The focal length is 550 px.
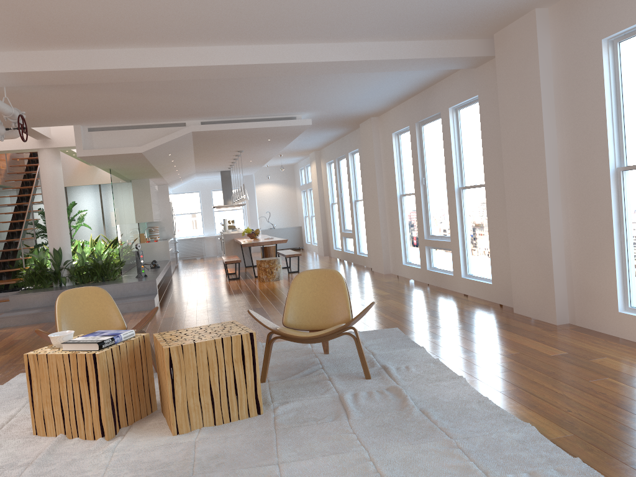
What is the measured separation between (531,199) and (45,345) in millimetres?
5330

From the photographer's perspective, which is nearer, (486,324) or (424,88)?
(486,324)

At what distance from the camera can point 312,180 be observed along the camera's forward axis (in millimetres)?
14707

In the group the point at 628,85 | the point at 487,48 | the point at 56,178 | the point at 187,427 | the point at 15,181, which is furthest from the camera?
the point at 15,181

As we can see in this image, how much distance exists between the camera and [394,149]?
887 cm

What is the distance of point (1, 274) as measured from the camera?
30.4ft

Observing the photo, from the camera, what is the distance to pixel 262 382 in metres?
3.99

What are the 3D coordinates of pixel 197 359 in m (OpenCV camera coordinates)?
(-0.70, 0.71, 3.22)

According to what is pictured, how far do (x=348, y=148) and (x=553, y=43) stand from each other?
6.81m

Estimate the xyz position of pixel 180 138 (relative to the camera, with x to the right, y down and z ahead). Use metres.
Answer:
(-2.05, -1.49, 8.20)

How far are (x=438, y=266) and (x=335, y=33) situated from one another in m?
3.91

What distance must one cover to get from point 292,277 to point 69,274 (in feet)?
12.4

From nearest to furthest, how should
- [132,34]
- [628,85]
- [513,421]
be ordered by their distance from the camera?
1. [513,421]
2. [628,85]
3. [132,34]

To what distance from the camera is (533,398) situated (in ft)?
10.7

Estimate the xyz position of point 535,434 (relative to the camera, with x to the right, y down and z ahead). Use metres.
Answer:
(1.10, 0.99, 2.77)

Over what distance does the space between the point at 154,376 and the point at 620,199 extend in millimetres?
3937

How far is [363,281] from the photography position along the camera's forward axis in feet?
29.4

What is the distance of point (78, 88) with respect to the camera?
575 centimetres

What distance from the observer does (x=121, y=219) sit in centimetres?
1037

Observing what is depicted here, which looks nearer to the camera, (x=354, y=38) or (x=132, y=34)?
(x=132, y=34)

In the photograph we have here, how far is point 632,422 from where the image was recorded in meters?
2.81

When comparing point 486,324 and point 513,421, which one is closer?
point 513,421

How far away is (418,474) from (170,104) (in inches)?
224
